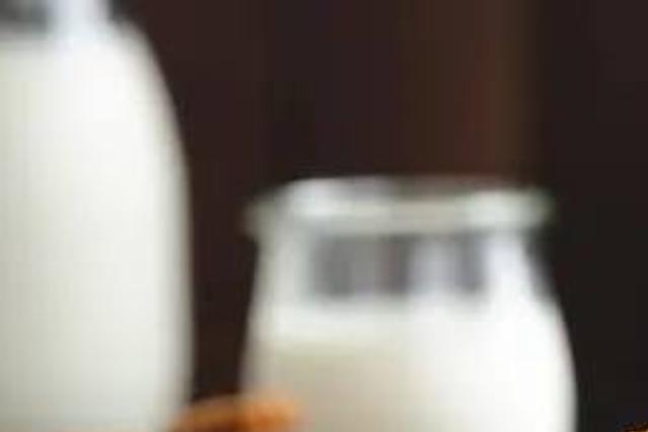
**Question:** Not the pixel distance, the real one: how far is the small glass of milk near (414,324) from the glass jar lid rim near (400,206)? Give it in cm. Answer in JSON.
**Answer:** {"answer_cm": 2.7}

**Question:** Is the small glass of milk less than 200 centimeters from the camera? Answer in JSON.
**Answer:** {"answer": true}

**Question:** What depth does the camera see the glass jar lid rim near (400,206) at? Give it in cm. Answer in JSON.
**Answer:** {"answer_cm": 87.4}

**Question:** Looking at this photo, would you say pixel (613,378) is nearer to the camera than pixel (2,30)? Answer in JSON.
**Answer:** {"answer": false}

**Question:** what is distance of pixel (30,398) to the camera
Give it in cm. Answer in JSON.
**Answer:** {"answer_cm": 96.1}

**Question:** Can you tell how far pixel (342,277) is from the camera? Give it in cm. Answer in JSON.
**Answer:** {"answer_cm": 88.1}

